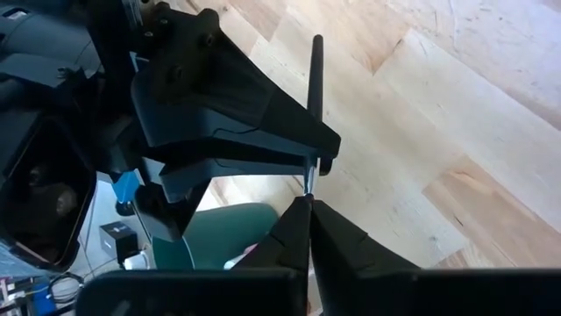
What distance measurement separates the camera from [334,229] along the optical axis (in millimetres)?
78

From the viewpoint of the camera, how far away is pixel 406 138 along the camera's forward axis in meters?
0.23

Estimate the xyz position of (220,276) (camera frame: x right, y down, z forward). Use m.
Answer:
(-0.008, 0.014, 0.035)

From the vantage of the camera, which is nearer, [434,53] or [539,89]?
[539,89]

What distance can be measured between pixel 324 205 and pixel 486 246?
16.9cm

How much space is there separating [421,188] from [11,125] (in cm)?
23.9

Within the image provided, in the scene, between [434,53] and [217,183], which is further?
[217,183]

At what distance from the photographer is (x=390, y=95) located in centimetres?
22.9

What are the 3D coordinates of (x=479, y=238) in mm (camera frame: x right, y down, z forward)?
(140, 55, 200)

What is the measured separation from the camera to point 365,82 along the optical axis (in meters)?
0.24

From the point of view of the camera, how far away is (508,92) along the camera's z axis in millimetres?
179

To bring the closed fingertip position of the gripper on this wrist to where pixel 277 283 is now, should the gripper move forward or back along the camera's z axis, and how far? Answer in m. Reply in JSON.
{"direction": "back", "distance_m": 0.074}

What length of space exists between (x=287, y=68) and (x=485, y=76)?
6.91 inches

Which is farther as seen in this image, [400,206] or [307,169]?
[400,206]

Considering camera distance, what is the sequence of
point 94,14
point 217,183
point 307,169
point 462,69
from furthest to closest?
point 217,183
point 462,69
point 307,169
point 94,14

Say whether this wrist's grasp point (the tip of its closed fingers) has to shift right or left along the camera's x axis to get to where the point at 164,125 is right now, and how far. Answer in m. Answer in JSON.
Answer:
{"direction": "left", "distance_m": 0.054}

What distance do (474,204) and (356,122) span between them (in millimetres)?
110

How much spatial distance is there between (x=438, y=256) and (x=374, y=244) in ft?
0.62

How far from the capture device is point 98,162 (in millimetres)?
129

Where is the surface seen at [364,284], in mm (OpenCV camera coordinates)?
(15, 23, 53)

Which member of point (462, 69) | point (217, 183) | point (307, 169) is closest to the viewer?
point (307, 169)

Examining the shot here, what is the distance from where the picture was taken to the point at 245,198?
37.2 centimetres

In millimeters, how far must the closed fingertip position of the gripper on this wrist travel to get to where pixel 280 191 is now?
218

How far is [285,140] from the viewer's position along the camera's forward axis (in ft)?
0.38

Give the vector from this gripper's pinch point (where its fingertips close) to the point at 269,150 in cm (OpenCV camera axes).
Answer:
(-1.6, -2.4, 2.1)

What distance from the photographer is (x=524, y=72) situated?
0.566 feet

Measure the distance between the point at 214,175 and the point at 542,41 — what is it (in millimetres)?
204
